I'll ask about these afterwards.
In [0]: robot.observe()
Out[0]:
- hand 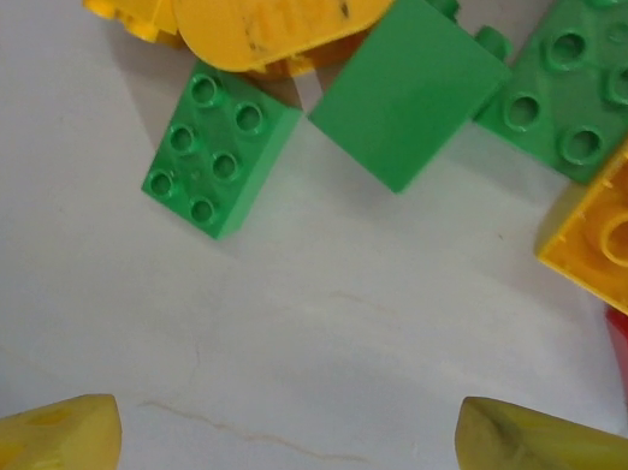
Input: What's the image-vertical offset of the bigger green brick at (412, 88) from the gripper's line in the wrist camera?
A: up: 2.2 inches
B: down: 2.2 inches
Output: A: up: 2.2 inches
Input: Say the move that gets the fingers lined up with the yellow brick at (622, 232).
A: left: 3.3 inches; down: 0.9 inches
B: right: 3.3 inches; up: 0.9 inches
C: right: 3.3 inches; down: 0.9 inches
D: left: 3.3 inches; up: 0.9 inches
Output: B: right: 3.3 inches; up: 0.9 inches
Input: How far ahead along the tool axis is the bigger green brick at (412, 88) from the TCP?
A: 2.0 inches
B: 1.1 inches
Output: A: 2.0 inches
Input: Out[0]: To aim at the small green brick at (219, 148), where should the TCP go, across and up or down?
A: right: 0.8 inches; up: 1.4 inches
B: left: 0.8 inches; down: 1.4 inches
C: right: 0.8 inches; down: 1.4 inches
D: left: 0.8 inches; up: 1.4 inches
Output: D: left: 0.8 inches; up: 1.4 inches
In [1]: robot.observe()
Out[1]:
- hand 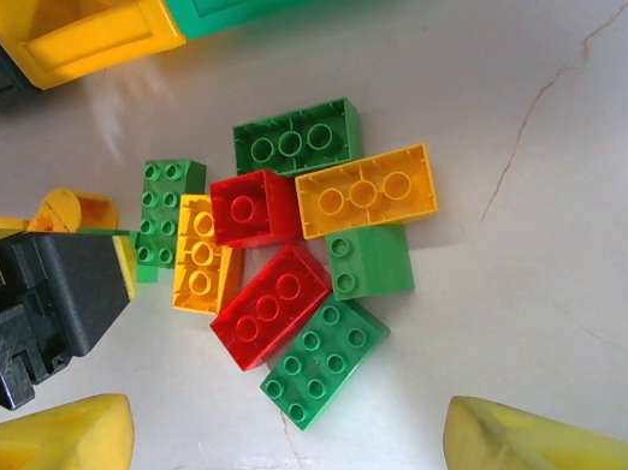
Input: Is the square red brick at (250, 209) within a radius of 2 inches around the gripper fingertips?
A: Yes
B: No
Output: B: No
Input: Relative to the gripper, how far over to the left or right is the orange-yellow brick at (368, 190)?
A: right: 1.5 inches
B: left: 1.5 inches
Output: A: right: 1.5 inches
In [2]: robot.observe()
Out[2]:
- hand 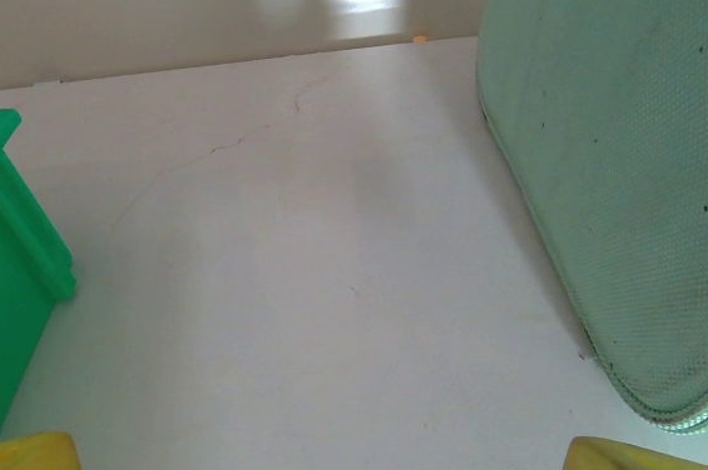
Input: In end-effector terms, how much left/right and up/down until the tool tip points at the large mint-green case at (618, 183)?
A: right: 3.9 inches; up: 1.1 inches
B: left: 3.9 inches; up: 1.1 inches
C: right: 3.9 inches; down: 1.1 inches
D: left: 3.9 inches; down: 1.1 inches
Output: A: right: 3.9 inches; up: 1.1 inches
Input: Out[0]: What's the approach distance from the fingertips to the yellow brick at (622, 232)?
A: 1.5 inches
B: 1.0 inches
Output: A: 1.5 inches
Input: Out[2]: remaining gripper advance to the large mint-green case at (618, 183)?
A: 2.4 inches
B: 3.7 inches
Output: B: 3.7 inches
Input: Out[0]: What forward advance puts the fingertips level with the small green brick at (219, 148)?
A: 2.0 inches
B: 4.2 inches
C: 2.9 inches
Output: C: 2.9 inches
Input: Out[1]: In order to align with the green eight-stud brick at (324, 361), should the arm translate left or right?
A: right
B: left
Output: A: right
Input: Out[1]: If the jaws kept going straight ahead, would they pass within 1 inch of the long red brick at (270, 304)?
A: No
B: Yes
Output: A: No
